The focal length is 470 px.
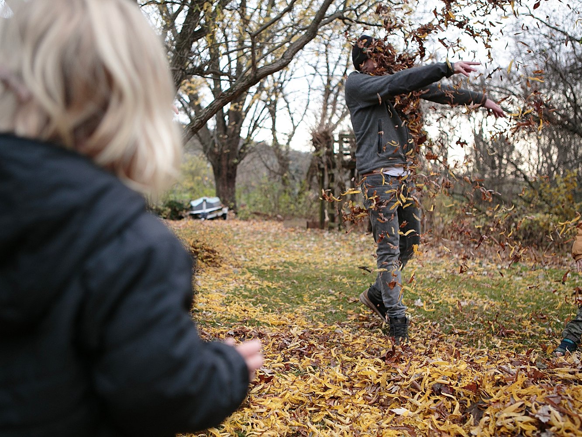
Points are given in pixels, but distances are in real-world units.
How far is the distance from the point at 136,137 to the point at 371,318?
4.01 metres

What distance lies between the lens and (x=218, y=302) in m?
5.23

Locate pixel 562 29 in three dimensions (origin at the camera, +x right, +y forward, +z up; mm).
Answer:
(4741, 8198, 3303)

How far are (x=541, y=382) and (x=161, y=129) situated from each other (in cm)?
221

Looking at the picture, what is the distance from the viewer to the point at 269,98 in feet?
55.1

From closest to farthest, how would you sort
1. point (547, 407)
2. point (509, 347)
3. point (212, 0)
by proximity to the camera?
1. point (547, 407)
2. point (509, 347)
3. point (212, 0)

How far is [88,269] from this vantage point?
882mm

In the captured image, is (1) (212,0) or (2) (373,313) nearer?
(2) (373,313)

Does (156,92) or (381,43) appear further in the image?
(381,43)

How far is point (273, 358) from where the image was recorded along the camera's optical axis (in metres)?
3.47

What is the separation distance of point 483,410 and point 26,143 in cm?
223

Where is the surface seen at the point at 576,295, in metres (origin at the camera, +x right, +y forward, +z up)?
(2.20, 3.61, -0.59)

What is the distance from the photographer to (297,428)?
2489mm

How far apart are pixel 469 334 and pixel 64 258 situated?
4.02 metres

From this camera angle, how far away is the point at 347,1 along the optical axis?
324 inches

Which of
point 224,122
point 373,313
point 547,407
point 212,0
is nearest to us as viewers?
point 547,407

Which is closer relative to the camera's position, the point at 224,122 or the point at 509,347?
the point at 509,347

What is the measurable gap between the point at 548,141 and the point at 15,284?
11.4m

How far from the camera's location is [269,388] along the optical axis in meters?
2.90

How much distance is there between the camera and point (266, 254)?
914 cm

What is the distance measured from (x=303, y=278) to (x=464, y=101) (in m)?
3.90

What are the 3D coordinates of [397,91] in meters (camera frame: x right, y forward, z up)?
(0.79, 3.47, 0.95)

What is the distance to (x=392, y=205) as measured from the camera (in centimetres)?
376
